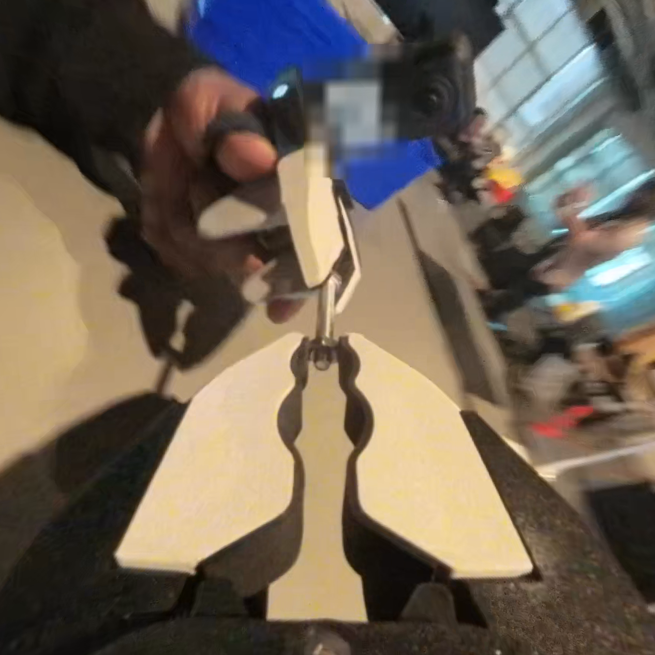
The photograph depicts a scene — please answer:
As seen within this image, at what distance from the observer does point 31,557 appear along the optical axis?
0.06 metres

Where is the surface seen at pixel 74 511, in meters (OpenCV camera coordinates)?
(-0.042, 0.031, 0.066)

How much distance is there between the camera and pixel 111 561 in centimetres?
5.9

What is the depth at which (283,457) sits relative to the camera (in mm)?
78

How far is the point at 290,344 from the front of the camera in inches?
4.56

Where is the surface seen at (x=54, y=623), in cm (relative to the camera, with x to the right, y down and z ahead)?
(-3.6, 3.9, 5.1)

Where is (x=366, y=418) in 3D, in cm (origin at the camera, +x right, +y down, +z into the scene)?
(0.8, 2.0, 8.9)

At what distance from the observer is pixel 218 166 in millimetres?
194

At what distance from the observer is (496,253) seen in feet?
10.46

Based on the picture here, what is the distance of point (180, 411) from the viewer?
8.9cm

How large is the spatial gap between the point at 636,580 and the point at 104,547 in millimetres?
3002

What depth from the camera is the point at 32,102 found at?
22.8 centimetres

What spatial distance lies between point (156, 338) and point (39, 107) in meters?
0.13

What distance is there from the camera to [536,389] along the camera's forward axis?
411.4cm
